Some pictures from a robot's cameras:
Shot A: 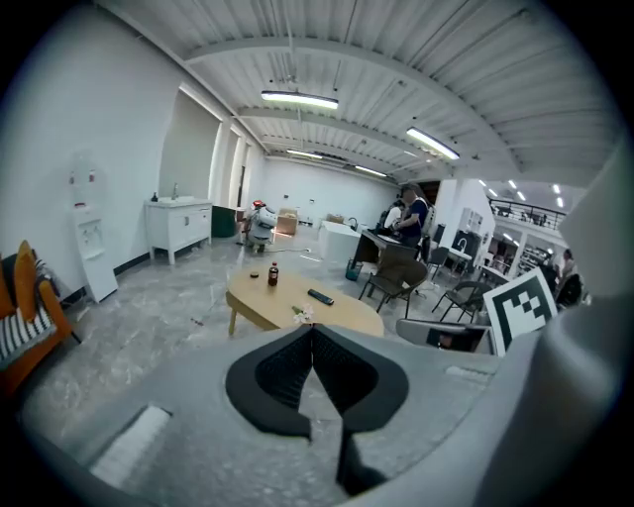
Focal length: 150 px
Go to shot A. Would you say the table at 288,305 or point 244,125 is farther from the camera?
Point 244,125
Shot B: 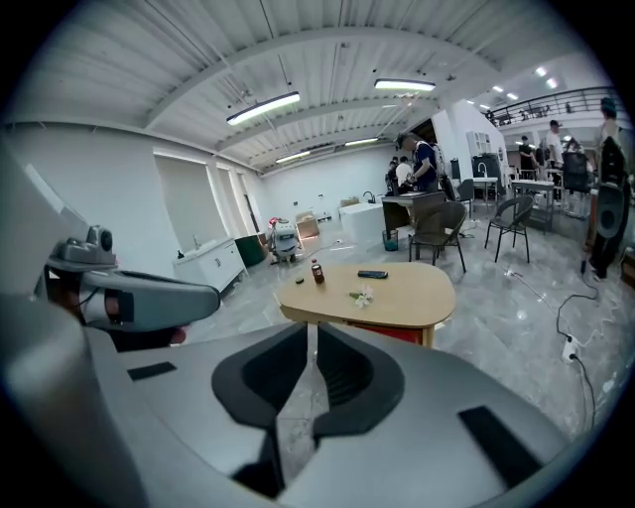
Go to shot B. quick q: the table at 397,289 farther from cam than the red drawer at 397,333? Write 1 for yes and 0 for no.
1
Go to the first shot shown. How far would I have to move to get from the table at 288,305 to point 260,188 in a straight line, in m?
~5.33 metres
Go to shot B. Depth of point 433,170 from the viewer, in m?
~1.56 metres
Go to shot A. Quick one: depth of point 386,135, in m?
~2.68 metres
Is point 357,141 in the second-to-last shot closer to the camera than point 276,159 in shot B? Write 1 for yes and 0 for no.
1
